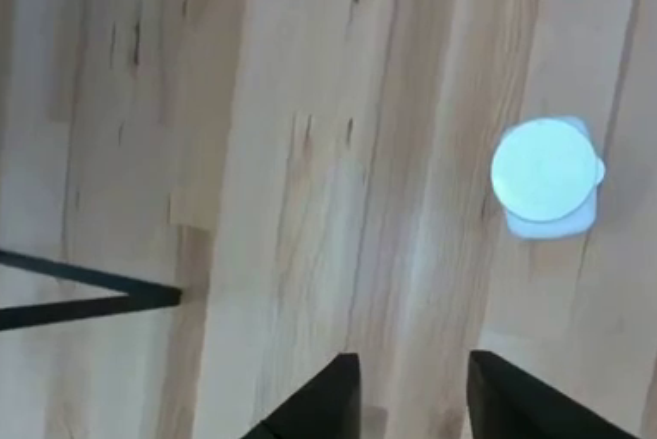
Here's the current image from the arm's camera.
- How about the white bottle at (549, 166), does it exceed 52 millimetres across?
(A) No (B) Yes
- (A) No
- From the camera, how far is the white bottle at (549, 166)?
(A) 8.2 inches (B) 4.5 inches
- (A) 8.2 inches
